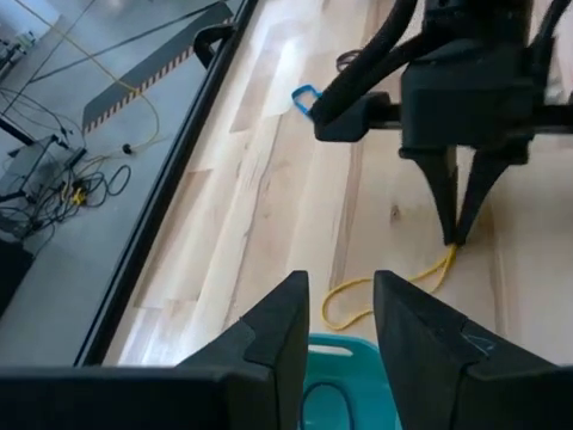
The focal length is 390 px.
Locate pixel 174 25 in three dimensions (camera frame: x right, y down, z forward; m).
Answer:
(-0.953, -1.619, 3.358)

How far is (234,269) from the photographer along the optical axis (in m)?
0.362

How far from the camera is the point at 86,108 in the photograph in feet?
10.917

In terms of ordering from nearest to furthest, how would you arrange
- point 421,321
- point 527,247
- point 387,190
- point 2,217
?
point 421,321
point 527,247
point 387,190
point 2,217

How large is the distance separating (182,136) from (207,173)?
0.078m

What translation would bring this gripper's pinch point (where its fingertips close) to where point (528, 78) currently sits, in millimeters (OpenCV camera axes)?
(85, -77, 46)

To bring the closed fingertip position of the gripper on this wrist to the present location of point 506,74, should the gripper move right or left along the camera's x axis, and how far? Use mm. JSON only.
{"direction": "right", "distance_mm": 75}

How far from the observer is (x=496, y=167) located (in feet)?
0.719

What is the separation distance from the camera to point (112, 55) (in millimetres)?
3716

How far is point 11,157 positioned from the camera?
3.246 metres

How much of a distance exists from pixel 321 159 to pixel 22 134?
11.191ft

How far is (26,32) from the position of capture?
5206mm

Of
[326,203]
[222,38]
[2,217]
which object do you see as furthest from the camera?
[2,217]

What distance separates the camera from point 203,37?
614 millimetres

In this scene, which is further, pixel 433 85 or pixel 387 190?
pixel 387 190

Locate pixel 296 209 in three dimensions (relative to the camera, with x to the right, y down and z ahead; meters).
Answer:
(0.010, -0.005, 0.364)

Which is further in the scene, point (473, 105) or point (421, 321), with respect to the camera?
point (473, 105)

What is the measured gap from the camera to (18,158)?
3.101 meters

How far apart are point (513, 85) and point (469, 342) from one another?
13.3cm

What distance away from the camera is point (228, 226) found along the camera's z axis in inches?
15.69

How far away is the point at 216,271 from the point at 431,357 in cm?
32.0

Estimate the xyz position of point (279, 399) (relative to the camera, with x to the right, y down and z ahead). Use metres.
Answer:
(-0.001, 0.029, 0.061)

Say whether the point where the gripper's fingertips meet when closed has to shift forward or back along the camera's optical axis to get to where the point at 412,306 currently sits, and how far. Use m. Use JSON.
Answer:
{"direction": "back", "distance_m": 0.030}

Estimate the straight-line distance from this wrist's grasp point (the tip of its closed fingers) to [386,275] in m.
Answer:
0.013

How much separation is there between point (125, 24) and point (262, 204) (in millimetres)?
4455

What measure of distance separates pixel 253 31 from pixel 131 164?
201.9cm

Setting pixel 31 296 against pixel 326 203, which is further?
pixel 31 296
